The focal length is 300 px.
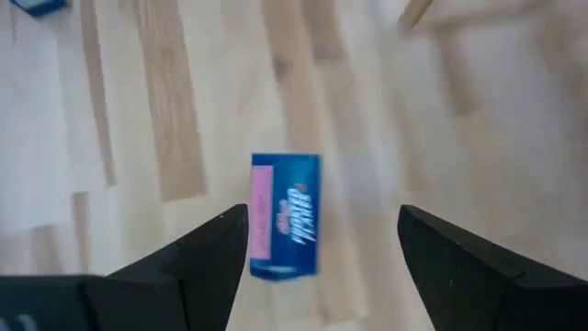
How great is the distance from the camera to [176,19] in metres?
0.288

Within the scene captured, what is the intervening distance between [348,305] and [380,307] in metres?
0.026

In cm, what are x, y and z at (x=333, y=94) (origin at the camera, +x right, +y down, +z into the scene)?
(3.3, -6.7, 27.4)

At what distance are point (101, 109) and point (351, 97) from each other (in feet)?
0.753

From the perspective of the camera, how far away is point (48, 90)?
274 mm

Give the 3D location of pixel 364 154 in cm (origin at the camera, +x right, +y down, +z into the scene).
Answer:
(5.9, -1.2, 26.3)

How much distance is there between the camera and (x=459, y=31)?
286mm

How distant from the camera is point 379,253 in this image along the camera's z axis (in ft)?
0.804

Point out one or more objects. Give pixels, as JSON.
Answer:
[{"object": "box", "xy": [286, 216]}]

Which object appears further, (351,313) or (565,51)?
(565,51)

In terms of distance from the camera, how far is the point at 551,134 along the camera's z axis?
0.265 m

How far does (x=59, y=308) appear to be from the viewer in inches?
1.41

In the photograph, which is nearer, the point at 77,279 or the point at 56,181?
the point at 77,279

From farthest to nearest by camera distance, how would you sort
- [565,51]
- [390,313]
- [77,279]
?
1. [565,51]
2. [390,313]
3. [77,279]

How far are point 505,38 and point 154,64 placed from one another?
334mm

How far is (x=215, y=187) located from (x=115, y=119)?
11.4 cm

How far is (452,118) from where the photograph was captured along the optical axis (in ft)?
0.883

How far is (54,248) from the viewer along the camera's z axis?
24.6 centimetres
